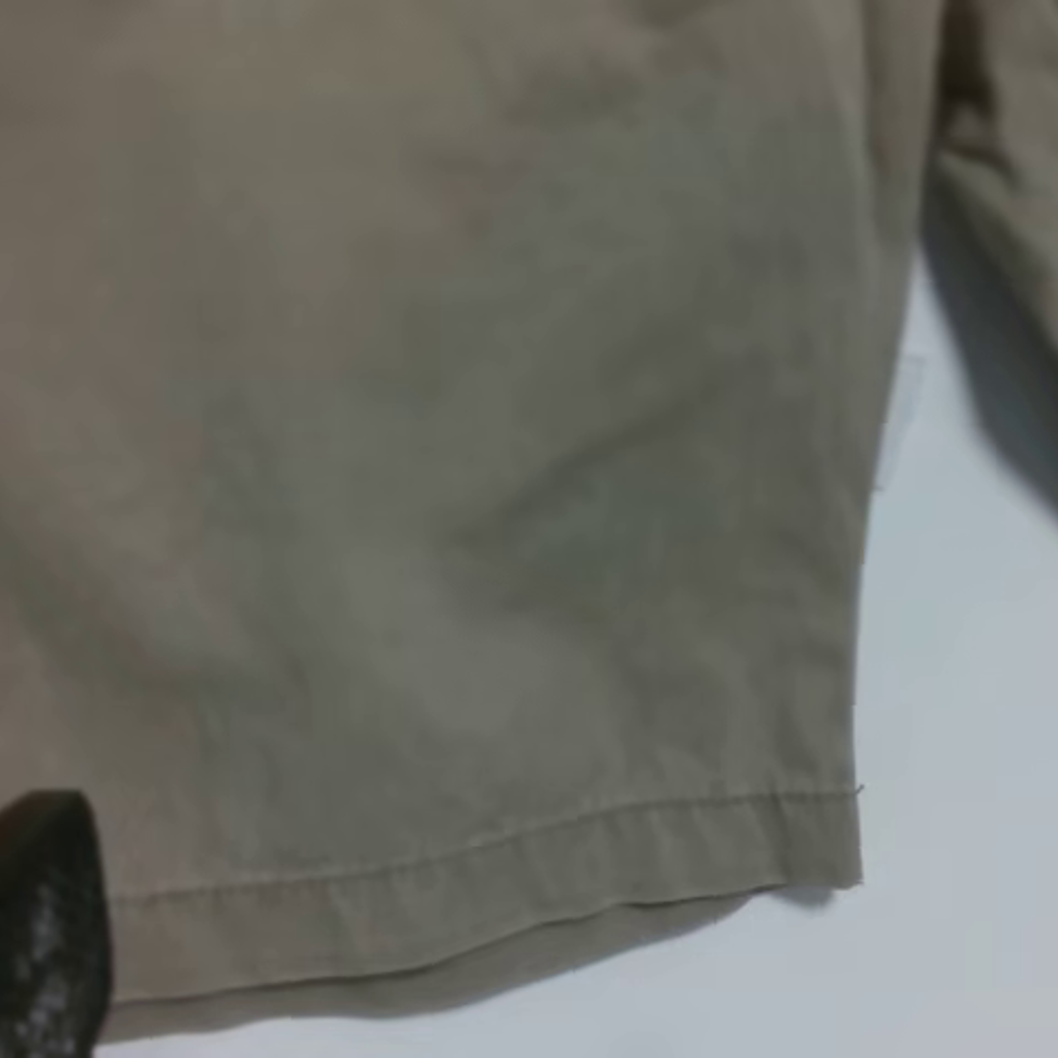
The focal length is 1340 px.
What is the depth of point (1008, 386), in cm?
29.5
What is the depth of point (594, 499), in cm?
26.4
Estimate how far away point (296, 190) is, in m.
0.24
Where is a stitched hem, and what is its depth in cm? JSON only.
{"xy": [419, 913], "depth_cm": 25.9}
